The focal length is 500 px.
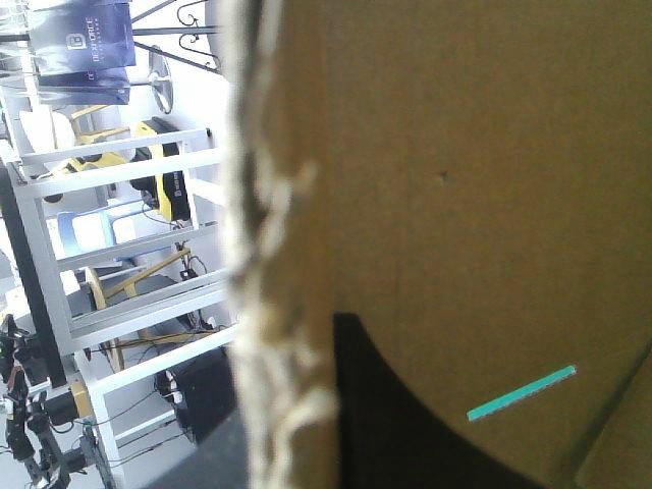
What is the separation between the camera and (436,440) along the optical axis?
0.224 ft

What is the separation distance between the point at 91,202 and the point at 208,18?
6.900 feet

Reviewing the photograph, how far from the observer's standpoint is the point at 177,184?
3.225m

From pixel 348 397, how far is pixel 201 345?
220.2cm

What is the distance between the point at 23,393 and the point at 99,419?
0.278 meters

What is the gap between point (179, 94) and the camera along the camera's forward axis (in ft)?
9.061

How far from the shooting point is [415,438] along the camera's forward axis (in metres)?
0.069

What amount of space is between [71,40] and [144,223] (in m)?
1.802

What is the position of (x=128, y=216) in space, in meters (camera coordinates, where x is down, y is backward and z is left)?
(-0.022, -3.610, 1.379)

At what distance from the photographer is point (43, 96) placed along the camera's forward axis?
2.166 metres

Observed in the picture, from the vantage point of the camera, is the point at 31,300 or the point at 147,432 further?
the point at 147,432

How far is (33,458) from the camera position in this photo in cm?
189.3

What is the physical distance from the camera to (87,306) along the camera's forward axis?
3.373 m

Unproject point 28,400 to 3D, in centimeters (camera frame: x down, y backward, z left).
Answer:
(65.2, -182.7, 105.6)

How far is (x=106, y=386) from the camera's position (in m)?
1.852

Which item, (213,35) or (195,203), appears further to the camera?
(195,203)

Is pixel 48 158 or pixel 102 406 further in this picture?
pixel 48 158

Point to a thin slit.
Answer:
[522,391]
